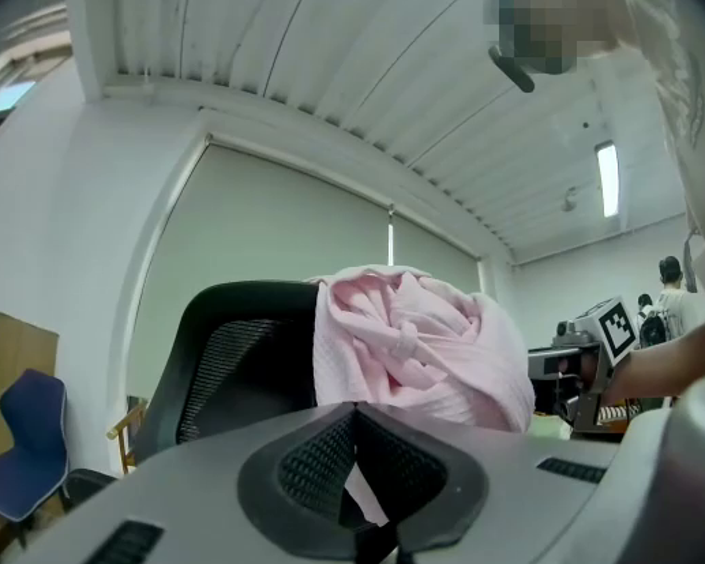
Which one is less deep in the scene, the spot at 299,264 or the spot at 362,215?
The spot at 299,264 is closer.
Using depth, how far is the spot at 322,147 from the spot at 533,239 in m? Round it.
roughly 3.4m
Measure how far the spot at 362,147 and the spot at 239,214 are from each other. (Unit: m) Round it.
The distance is about 1.2m.
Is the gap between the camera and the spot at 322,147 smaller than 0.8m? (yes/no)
no
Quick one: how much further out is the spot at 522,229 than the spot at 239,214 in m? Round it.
Roughly 1.2m farther from the camera.
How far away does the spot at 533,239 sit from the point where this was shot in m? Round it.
That's 2.7m.
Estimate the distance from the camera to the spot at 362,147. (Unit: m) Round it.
1.7m or so.
